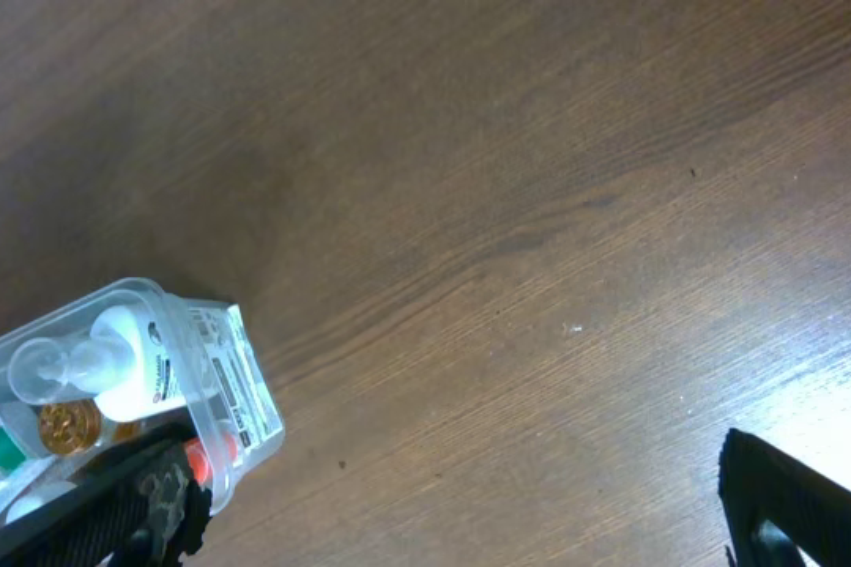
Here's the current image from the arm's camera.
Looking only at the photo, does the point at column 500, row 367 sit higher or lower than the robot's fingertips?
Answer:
The point at column 500, row 367 is higher in the photo.
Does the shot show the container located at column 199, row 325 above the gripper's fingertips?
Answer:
Yes.
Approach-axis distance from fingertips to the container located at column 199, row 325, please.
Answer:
Around 19.2 centimetres forward.
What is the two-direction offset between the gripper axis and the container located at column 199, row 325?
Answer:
It's 14.1 centimetres to the left and 7.8 centimetres down.
